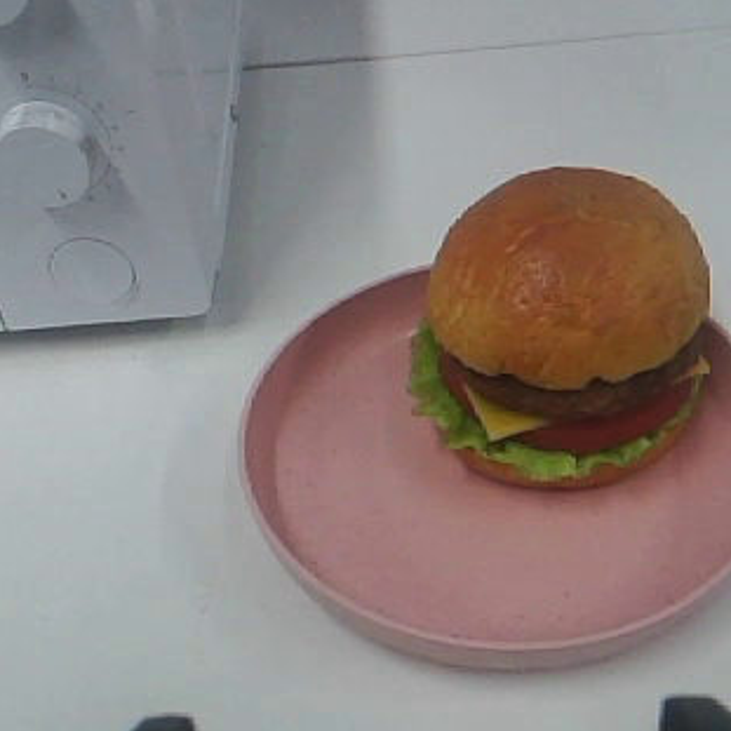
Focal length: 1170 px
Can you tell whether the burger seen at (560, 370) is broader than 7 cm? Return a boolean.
True

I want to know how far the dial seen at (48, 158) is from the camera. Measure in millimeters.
I'd say 445 mm.

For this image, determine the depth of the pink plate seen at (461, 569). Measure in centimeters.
About 44.0 cm from the camera.

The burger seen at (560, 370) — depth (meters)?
0.417 m from the camera.

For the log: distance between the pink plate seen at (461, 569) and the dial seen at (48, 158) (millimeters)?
Roughly 219 mm.

